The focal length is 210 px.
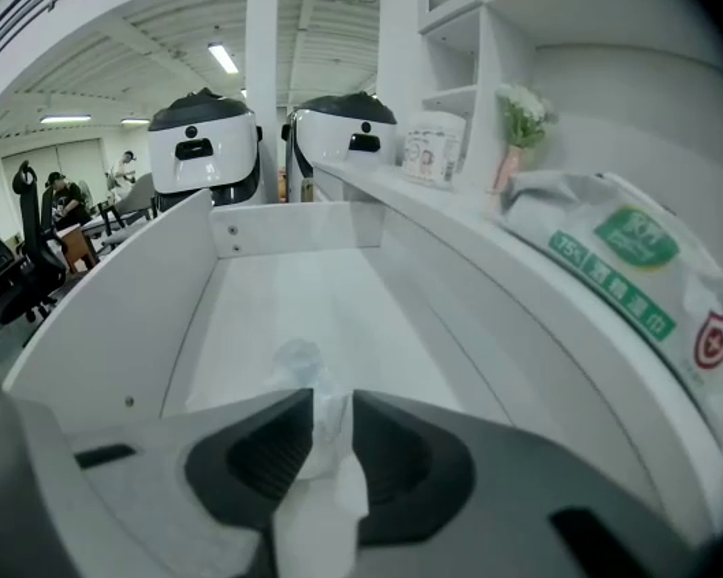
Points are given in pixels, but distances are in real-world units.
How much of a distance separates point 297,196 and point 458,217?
1.100m

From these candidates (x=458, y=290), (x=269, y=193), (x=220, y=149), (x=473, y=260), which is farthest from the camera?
(x=269, y=193)

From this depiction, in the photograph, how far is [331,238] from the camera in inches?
13.30

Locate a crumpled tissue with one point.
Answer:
[312,489]

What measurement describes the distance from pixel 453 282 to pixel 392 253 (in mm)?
140

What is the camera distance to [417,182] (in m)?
0.226

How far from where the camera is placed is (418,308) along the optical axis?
254mm

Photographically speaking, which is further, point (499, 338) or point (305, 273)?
point (305, 273)

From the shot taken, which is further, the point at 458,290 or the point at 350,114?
the point at 350,114

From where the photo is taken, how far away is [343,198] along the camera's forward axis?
0.334m

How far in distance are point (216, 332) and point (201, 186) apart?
0.913 meters

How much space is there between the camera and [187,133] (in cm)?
55.4

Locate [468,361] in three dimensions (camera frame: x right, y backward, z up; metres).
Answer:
(0.110, -0.196, -0.073)

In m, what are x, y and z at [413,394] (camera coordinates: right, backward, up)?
(0.045, -0.163, -0.088)

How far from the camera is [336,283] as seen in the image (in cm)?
27.5

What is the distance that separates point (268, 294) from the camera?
0.241 meters

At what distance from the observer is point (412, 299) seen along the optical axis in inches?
10.46
